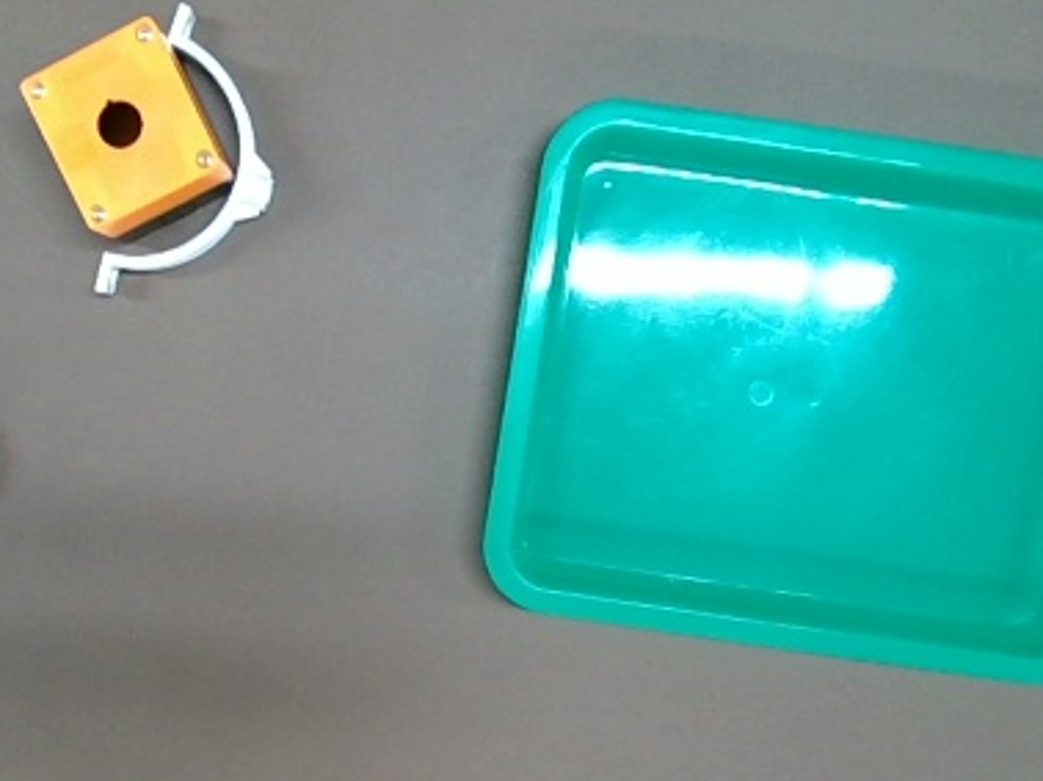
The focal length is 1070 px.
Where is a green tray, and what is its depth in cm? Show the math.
Position in the image: (842, 376)
Edges: (807, 651), (880, 140)
Span in pixels = √((880 − 807)² + (651 − 140)²) = 516 px
True span ≈ 26.1 cm
Distance from the camera = focal length × true span ÷ span in pixels = 1070 × 26.1 ÷ 516 = 54.1 cm
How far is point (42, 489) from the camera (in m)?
0.592
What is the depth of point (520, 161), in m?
0.556
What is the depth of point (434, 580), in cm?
59.1
